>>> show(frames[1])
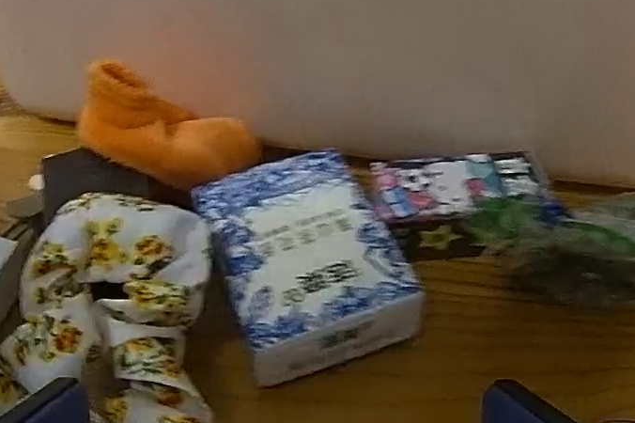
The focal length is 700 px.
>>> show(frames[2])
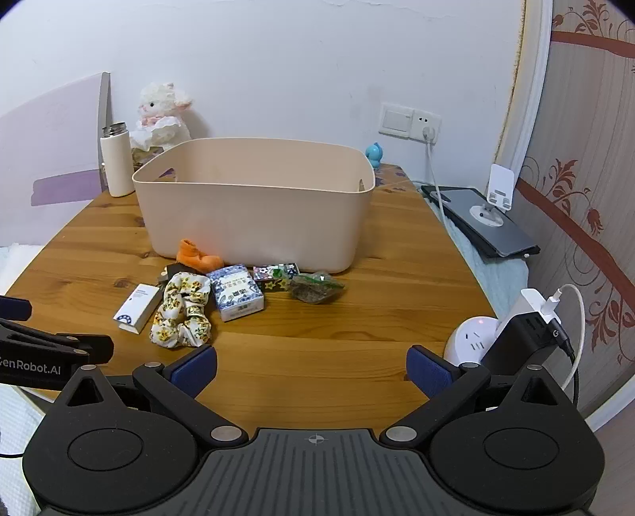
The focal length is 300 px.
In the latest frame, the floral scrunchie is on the left.
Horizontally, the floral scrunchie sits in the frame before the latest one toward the left.
